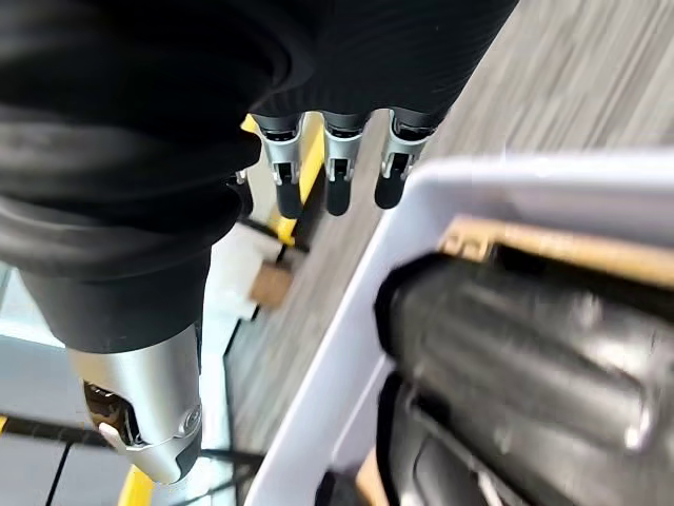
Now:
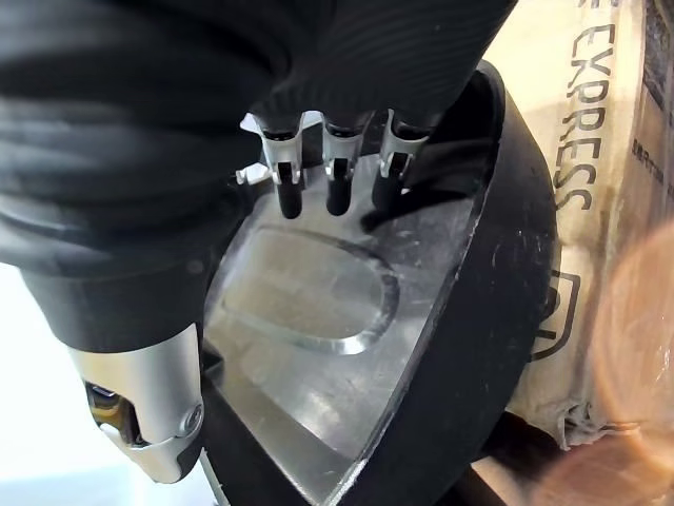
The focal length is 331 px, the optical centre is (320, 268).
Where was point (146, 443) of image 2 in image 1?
on the gripper
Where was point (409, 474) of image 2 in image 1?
out of view
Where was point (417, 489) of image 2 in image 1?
out of view
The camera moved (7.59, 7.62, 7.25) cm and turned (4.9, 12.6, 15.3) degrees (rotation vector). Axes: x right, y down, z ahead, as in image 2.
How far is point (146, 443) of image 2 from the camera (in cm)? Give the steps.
In image 1: it moves with the camera, so can't triangulate
Depth ~ 8.0 cm
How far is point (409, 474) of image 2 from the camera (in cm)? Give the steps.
In image 1: out of view, so can't triangulate
Depth ~ 7.5 cm
